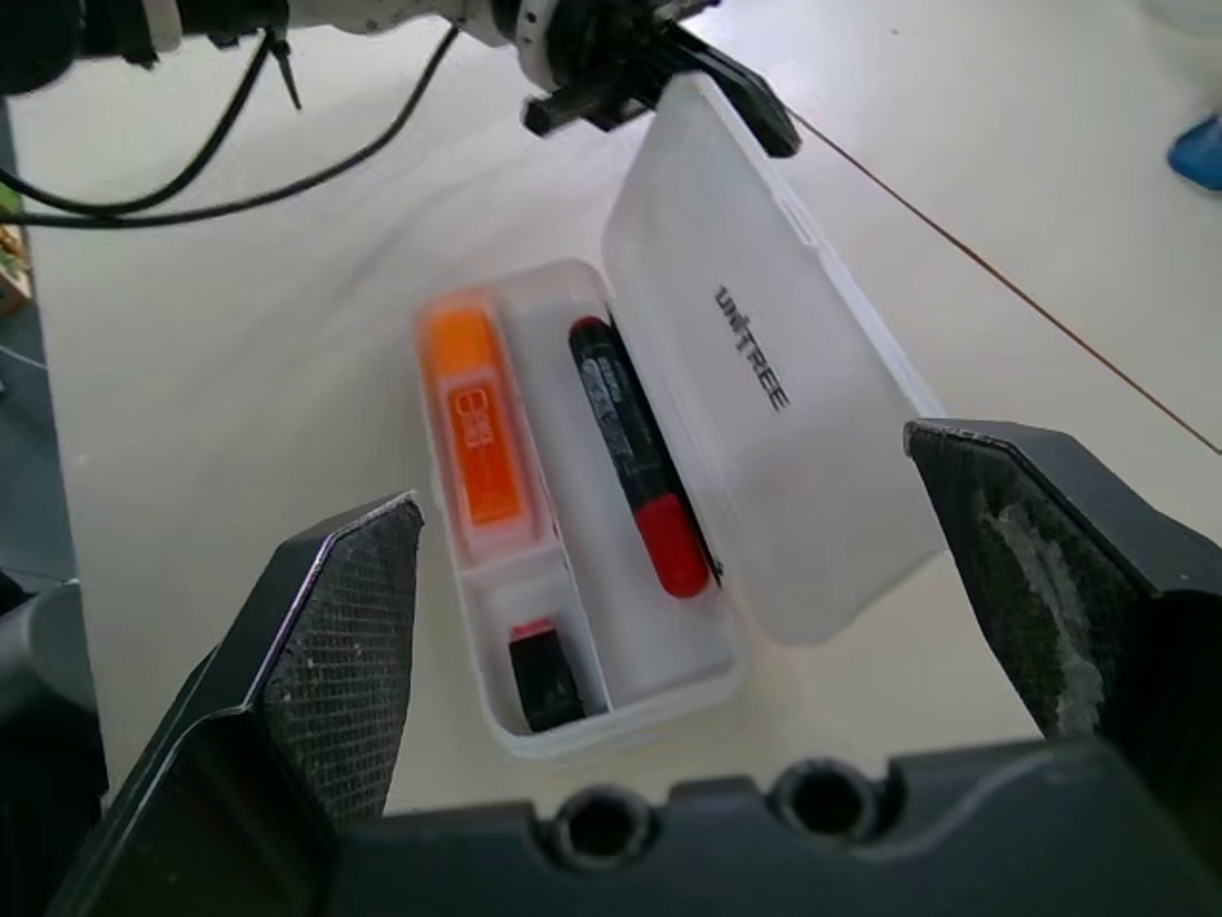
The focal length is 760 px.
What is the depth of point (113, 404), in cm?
31.0
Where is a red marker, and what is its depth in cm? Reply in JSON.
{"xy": [631, 465], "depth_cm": 26.9}
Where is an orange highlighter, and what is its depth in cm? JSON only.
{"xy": [476, 428], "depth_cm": 28.2}
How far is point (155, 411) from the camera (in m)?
0.307
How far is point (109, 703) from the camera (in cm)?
24.4
